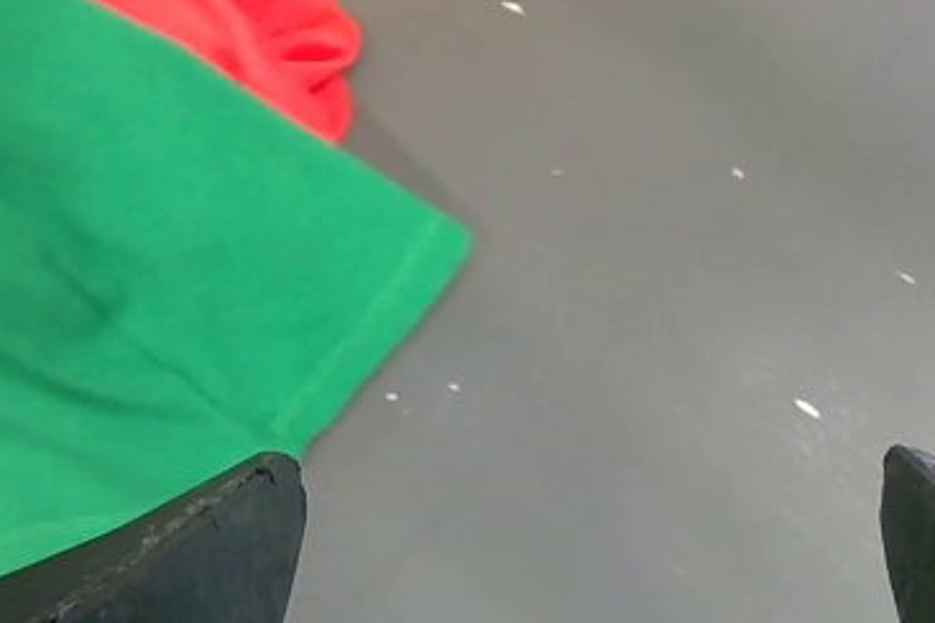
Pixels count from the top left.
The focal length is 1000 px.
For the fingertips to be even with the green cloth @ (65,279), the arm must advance 10.1 cm.
